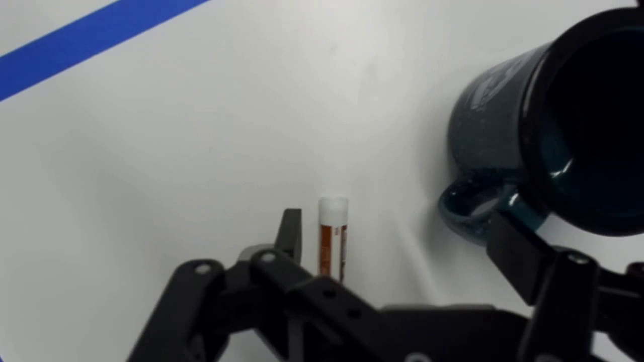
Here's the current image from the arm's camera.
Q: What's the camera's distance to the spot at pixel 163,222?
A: The camera is 24.7 centimeters from the spot at pixel 163,222.
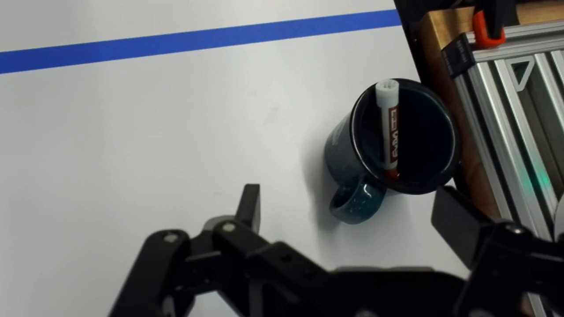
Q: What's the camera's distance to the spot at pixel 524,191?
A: The camera is 32.0 centimeters from the spot at pixel 524,191.
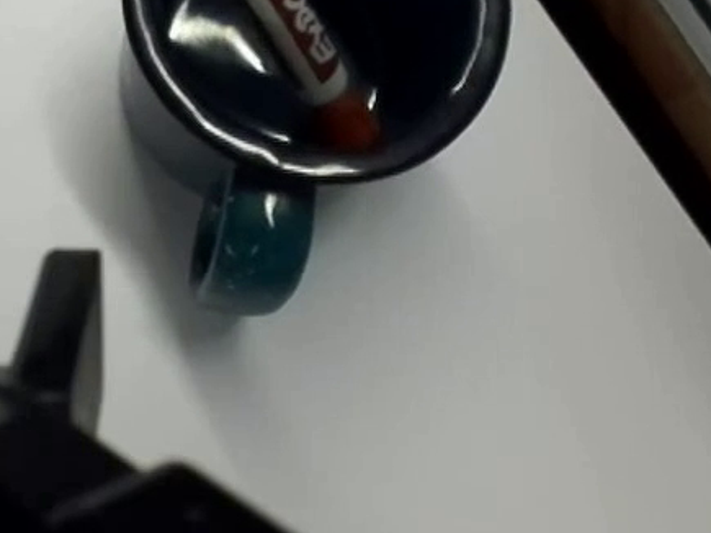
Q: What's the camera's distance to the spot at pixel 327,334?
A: The camera is 39.5 centimeters from the spot at pixel 327,334.
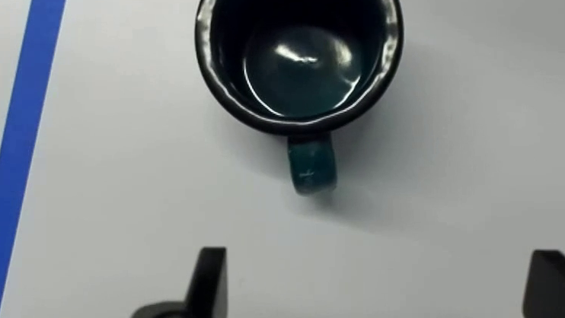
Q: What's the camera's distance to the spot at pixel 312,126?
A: The camera is 27.9 centimeters from the spot at pixel 312,126.
